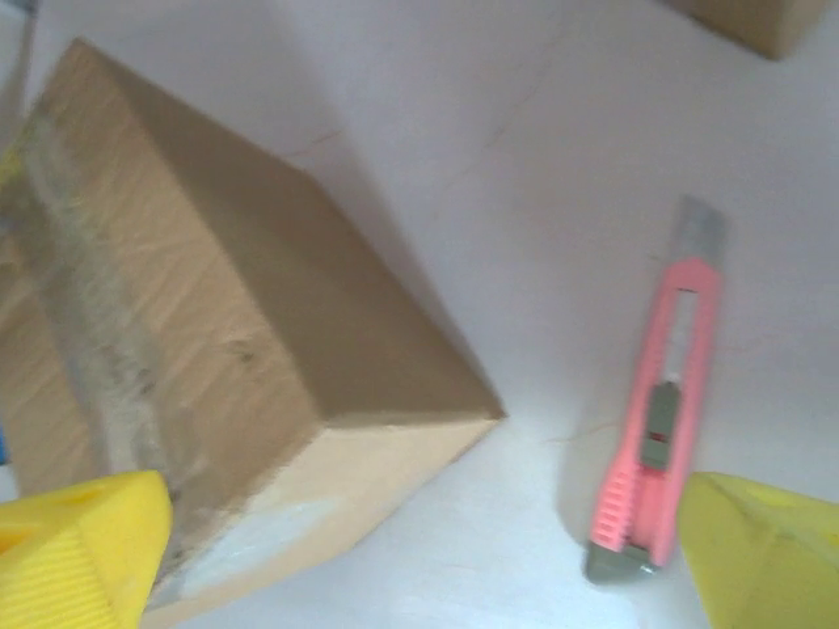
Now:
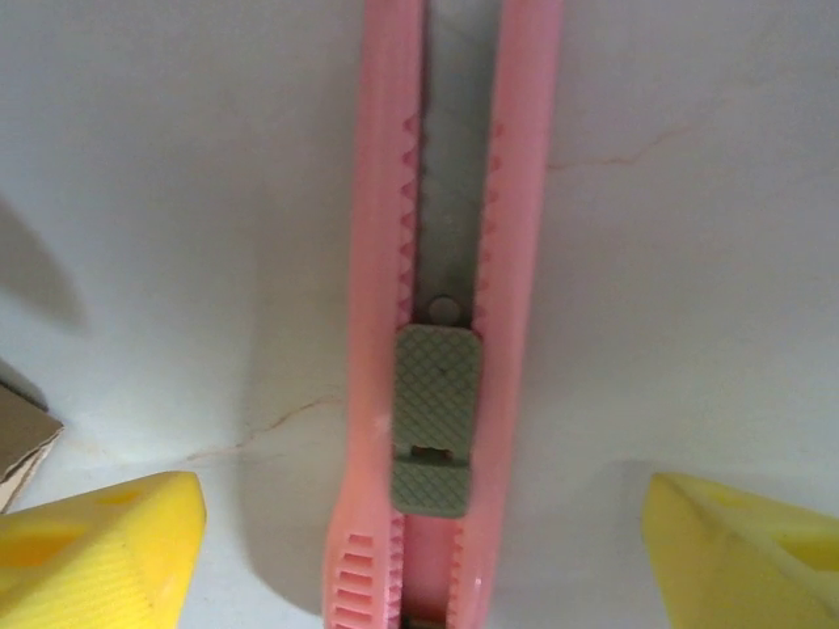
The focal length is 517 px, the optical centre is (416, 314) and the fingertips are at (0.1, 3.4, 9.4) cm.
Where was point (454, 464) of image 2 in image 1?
[665, 442]
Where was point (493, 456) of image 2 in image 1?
[679, 449]
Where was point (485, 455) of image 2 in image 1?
[675, 447]
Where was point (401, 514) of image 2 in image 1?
[640, 466]
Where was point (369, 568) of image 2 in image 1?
[619, 493]
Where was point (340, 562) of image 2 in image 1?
[606, 490]
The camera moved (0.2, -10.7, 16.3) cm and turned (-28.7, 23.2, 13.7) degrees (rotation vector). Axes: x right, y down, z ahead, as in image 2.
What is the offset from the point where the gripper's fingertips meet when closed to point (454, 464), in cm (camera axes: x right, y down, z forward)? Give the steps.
In image 1: (665, 442)
Lens distortion: small
Corrected for the turn = (665, 442) rotated by (28.7, -23.2, -13.7) degrees = (430, 142)
Disparity in y = 142 - 464 = -322 px
Pixels from centre = 142 - 314 = -172 px
Depth = (focal length × move down - pixels from centre × move ahead) / disparity = (517 × (-10.7) - (-172) × 16.3) / (-322) = (-5531.9 - (-2803.6)) / (-322) = -2728.3 / (-322) = 8.5 cm
Right of the camera = (x - centre x) × depth / focal length = (454 - 416) × 8.5 / 517 = 0.6 cm
Down from the camera = (y - centre y) × depth / focal length = (464 - 314) × 8.5 / 517 = 2.5 cm
Offset = (right, down, depth) - fingertips = (0.6, 2.5, 8.5) - (0.1, 3.4, 9.4) = (0.5, -0.9, -0.9) cm
Between the fingers? maybe
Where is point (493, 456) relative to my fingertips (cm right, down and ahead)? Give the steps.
In image 1: (679, 449)
Lens distortion: small
Corrected for the turn = (679, 449) rotated by (28.7, -23.2, -13.7) degrees = (442, 146)
Disparity in y = 146 - 456 = -310 px
Pixels from centre = 146 - 314 = -168 px
Depth = (focal length × move down - pixels from centre × move ahead) / disparity = (517 × (-10.7) - (-168) × 16.3) / (-310) = (-5531.9 - (-2738.4)) / (-310) = -2793.5 / (-310) = 9.0 cm
Right of the camera = (x - centre x) × depth / focal length = (493 - 416) × 9.0 / 517 = 1.3 cm
Down from the camera = (y - centre y) × depth / focal length = (456 - 314) × 9.0 / 517 = 2.5 cm
Offset = (right, down, depth) - fingertips = (1.3, 2.5, 9.0) - (0.1, 3.4, 9.4) = (1.2, -0.9, -0.4) cm
Between the fingers? yes
